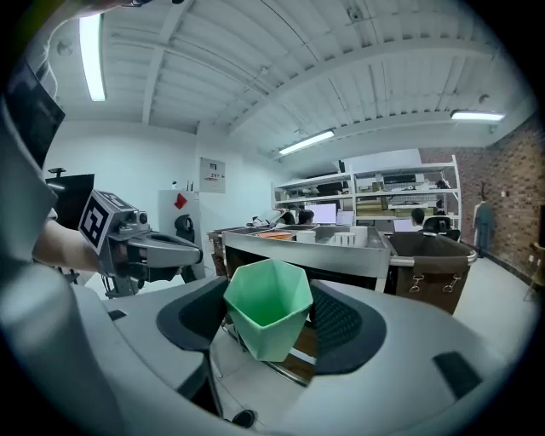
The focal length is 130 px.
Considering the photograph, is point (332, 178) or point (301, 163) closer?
point (332, 178)

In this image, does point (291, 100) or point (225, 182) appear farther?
point (225, 182)

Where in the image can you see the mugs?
(357, 238)

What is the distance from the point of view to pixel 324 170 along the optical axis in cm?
381.1

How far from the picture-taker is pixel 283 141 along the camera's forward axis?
9.523 feet

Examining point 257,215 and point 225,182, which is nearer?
point 225,182

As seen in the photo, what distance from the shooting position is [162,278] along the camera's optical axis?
16.0 centimetres

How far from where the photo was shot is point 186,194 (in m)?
1.447

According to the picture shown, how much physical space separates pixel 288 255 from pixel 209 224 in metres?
1.907

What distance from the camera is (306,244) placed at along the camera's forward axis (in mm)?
387

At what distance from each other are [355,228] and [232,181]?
2.207 metres

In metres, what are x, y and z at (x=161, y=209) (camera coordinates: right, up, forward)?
(-1.238, 0.091, 1.245)

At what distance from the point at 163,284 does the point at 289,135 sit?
3.248 meters

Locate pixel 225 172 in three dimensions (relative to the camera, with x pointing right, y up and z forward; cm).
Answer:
(-78.4, 81.3, 222.2)

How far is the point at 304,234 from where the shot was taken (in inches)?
18.92

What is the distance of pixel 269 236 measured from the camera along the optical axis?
55.6 cm

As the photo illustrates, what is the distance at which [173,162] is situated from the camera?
173.6 cm

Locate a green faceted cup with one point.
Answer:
(268, 307)

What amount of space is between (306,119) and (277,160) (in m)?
1.706
